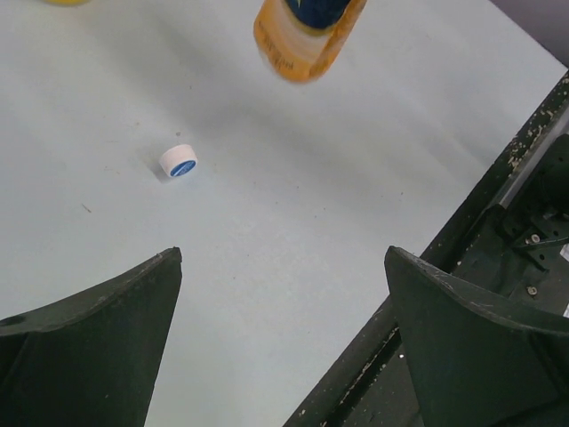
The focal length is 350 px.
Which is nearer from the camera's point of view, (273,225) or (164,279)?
(164,279)

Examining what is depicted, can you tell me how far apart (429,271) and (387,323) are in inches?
8.61

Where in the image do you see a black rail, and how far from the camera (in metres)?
(462,221), 0.378 metres

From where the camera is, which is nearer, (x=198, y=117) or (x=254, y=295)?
(x=254, y=295)

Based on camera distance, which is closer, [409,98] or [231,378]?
[231,378]

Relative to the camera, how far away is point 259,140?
34.8cm

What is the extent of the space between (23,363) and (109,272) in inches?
9.14

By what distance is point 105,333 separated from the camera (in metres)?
0.09

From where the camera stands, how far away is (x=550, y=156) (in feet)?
1.39

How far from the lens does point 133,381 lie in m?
0.10

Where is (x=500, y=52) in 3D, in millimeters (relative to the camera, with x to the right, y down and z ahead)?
(305, -234, 493)

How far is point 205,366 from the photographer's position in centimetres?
26.6

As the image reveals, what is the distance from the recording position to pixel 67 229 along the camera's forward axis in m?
0.28

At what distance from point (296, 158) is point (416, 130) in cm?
15.6

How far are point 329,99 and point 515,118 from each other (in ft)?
0.86

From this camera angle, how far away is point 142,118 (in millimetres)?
326

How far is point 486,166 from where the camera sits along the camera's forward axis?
41.2 cm

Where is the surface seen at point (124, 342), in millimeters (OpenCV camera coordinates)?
(-47, 36, 99)
